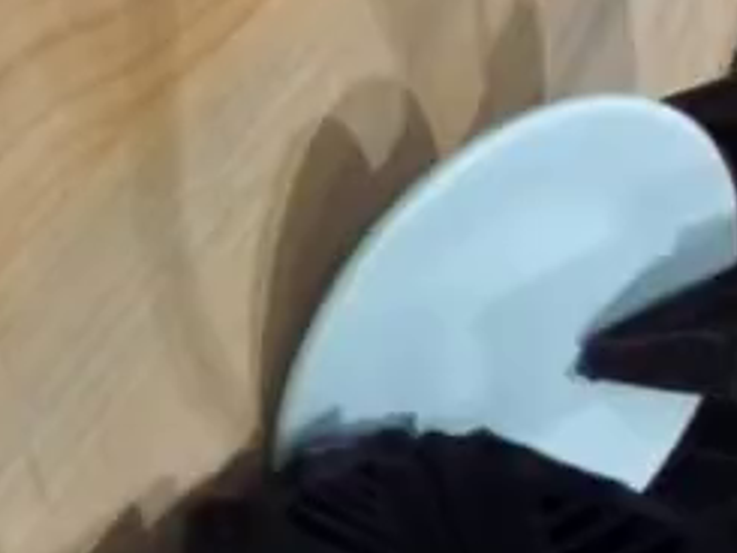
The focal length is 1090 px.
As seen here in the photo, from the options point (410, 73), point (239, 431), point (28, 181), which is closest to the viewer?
point (28, 181)

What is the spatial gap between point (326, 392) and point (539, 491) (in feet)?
0.128

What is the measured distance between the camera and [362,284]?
7.46 inches

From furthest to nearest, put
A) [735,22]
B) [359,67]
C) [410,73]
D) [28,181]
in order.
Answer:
[735,22], [410,73], [359,67], [28,181]

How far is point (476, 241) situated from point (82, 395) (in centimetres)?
8.3

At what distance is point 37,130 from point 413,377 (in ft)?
0.312

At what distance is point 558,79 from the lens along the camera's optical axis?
362 millimetres

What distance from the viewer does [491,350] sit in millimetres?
206

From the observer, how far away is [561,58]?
1.190 feet

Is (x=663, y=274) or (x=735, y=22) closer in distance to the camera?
(x=663, y=274)

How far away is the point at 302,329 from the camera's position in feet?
0.579

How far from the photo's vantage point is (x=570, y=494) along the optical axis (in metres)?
0.176

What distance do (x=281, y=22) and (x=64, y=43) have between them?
58mm

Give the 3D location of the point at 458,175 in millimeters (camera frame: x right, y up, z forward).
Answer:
(14, 16, 188)

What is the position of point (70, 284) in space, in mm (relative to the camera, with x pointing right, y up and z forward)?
(-37, -1, 132)

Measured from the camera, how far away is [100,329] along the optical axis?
0.139m

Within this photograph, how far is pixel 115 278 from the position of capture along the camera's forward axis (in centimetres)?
14.2

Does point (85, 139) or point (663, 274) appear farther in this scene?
point (663, 274)

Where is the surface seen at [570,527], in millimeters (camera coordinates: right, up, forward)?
(30, -38, 171)

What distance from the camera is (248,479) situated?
17.7cm

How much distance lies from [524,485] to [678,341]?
7.0 centimetres

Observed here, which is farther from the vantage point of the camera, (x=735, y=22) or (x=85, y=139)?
(x=735, y=22)
